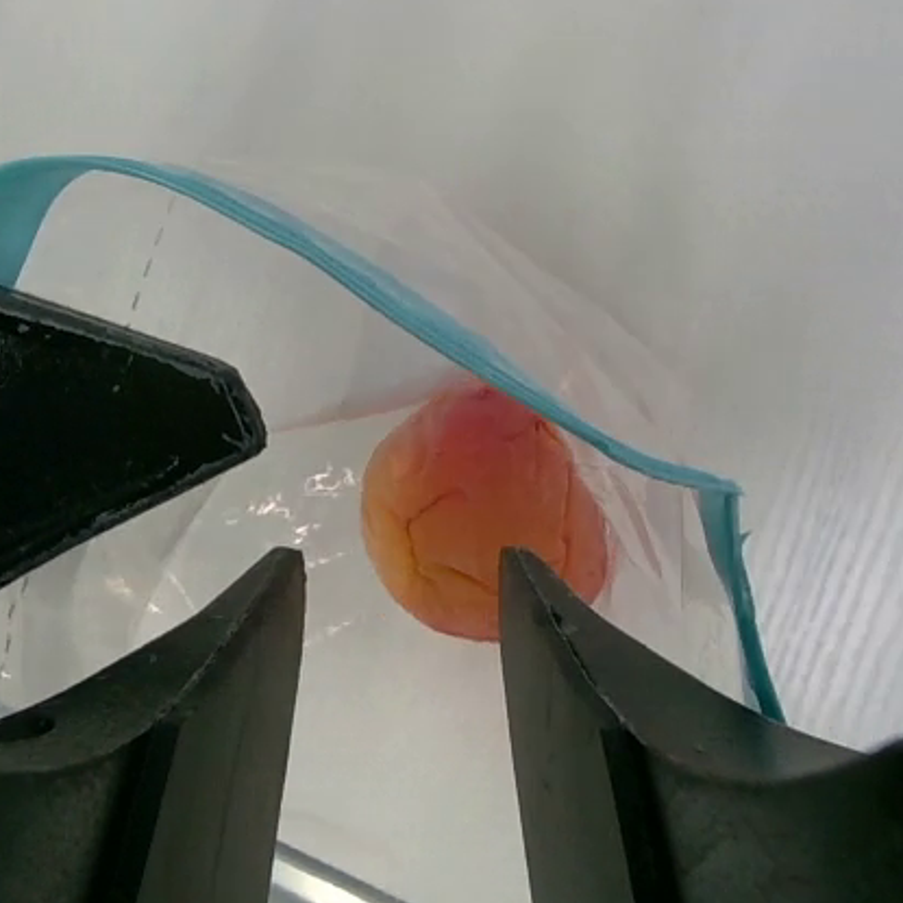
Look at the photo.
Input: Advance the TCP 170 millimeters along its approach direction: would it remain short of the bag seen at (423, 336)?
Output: No.
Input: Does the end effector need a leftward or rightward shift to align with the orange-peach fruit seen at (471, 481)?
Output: Right.
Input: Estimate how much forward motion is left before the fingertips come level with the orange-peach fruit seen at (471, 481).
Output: 2.0 inches.
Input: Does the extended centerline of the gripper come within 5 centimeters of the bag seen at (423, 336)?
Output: No.
